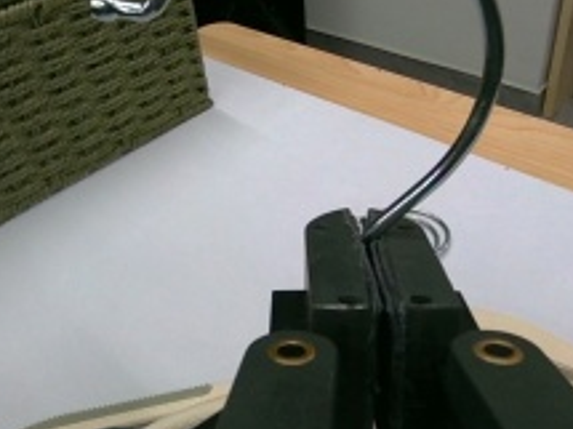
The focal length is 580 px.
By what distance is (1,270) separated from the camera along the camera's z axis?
0.34 metres

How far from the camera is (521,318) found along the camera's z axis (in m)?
0.27

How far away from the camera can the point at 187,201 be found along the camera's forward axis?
374mm

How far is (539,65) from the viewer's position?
1.39 meters

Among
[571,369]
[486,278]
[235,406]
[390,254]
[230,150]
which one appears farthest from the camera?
[230,150]

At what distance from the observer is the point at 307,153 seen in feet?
1.31

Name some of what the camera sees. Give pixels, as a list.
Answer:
- metal hook (494, 46)

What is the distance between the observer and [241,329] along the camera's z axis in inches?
11.35

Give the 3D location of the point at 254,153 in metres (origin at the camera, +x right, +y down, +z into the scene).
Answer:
(-0.022, -0.043, 0.408)

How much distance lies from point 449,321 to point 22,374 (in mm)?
264

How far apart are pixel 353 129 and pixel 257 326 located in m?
0.18

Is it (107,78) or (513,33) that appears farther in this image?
(513,33)

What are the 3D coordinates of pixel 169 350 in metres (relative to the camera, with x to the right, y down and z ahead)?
(-0.057, 0.067, 0.285)

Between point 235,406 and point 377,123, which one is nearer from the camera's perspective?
point 235,406

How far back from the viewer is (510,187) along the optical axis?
1.134ft

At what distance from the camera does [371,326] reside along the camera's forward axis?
77 mm

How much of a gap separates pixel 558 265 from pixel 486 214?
5.1cm

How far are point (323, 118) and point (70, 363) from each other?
0.804ft
